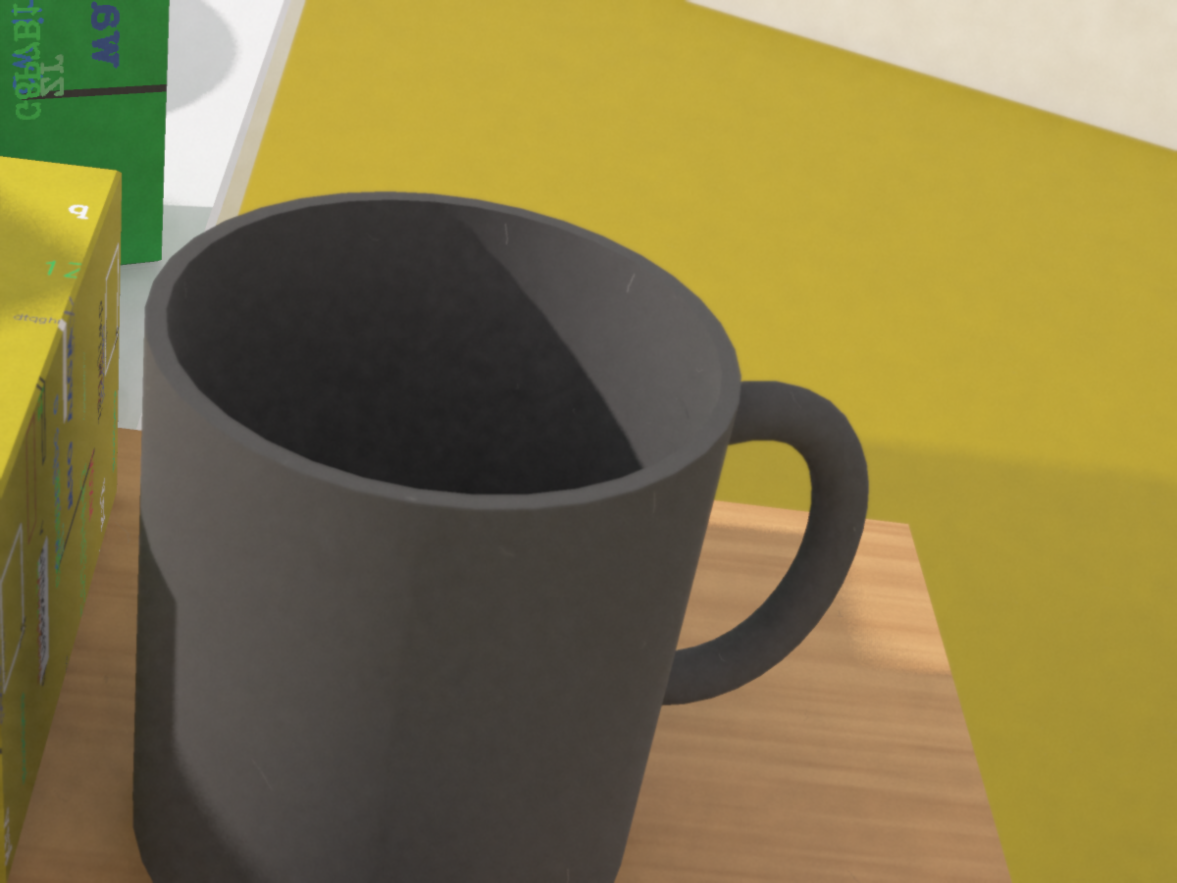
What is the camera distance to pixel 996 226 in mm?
2483

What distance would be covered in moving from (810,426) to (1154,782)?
1.388 m

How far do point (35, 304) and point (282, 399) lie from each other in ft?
0.143

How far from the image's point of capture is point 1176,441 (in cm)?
205.9

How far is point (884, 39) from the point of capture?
2.951 meters

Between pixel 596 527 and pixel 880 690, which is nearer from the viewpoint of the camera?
pixel 596 527

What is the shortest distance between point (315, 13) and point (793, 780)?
254.6 cm

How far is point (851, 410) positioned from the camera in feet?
6.546

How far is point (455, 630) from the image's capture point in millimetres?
231

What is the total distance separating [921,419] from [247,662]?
5.960 ft

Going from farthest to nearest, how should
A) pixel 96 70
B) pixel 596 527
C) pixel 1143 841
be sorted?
pixel 1143 841 → pixel 96 70 → pixel 596 527

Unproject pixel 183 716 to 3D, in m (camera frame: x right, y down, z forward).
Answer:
(-0.060, 0.041, 0.258)

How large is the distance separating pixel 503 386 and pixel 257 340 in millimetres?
45

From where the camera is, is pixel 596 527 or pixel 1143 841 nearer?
pixel 596 527

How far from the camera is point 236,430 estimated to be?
0.740ft

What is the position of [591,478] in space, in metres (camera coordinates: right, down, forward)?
(0.001, 0.007, 0.306)

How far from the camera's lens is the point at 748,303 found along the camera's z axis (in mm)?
2167

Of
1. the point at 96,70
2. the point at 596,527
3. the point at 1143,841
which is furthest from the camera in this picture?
the point at 1143,841

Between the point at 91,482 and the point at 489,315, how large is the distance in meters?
0.088

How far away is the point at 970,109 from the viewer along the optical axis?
284.7 centimetres

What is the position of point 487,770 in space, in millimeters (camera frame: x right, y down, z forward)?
(-14, 47, 248)

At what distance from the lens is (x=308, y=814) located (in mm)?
252
